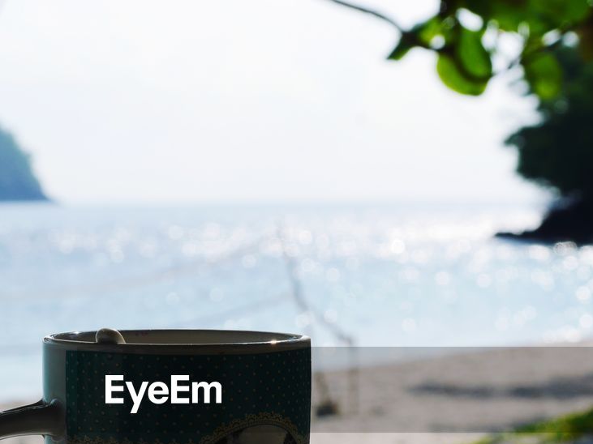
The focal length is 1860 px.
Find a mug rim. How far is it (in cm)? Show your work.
Position in the image: (182, 340)
Opposite edges: (43, 340), (311, 340)
Apparent size = 311 - 43 = 268 px
Physical size ~ 8.7 cm
Depth = focal length * physical size / apparent size = 1860 * 8.7 / 268 = 60.4 cm
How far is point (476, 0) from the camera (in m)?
0.794
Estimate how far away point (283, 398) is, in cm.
57.7
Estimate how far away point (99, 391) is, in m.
0.569
